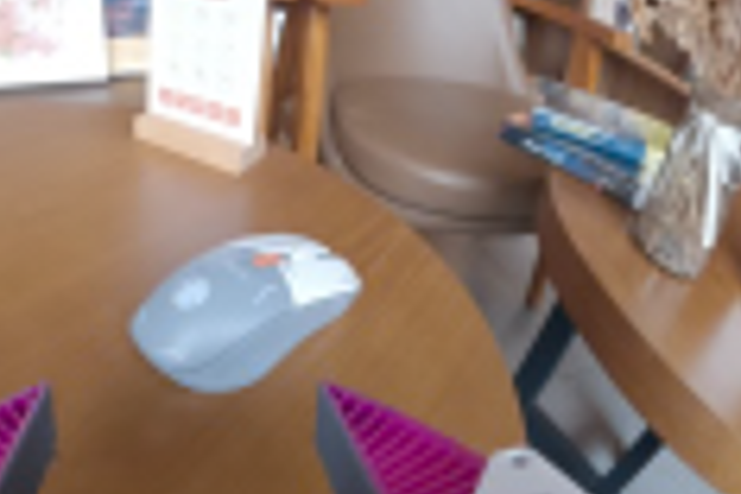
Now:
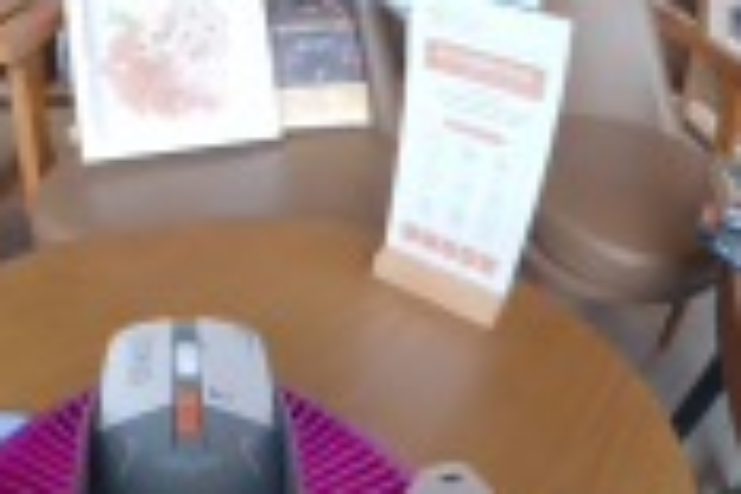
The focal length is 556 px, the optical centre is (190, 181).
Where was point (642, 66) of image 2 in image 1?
[489, 32]
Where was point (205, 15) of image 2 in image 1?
out of view
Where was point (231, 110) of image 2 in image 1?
[64, 54]
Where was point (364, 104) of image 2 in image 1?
hidden
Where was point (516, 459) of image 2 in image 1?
hidden
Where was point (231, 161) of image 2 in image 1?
[58, 94]
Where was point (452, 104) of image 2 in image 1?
out of view
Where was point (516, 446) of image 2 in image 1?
hidden
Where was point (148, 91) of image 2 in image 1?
out of view
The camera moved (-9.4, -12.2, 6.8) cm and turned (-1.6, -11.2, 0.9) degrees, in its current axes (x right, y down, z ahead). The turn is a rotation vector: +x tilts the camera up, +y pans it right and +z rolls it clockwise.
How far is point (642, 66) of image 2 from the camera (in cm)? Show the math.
Match in image 1: (489, 32)
Lens distortion: too large to triangulate
Depth by eye: about 80.1 cm
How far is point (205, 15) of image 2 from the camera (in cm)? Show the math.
Match in image 1: out of view, so can't triangulate
Depth by eye: about 79.1 cm
